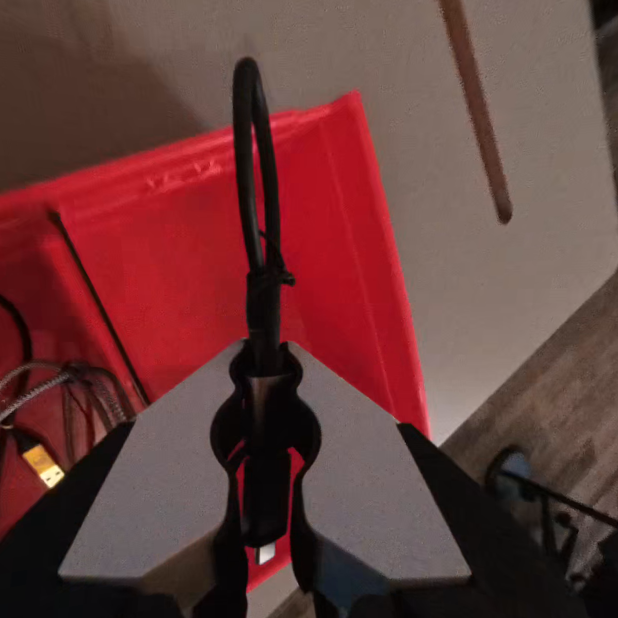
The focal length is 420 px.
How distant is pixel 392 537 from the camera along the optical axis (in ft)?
0.216

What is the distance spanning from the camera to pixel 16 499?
0.223 m

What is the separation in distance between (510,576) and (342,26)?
0.353 m

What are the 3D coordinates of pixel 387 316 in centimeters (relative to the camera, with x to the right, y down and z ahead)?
(4.4, 0.8, 25.2)

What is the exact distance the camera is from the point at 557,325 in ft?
1.666

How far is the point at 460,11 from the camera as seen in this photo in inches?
15.20

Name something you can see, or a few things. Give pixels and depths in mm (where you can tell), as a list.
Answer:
- small pale plug (266, 553): 114 mm
- bin (336, 261): 266 mm
- cables (9, 422)
- hub (263, 449): 111 mm

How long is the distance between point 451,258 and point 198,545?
383mm

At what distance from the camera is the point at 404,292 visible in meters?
0.240

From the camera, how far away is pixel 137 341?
0.259m

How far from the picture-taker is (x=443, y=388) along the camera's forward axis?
41.9 centimetres

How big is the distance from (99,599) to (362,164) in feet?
0.695

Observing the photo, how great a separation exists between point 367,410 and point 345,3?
0.323m

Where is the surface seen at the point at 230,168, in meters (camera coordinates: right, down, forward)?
(-0.044, -0.072, 0.239)

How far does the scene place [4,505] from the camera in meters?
0.220
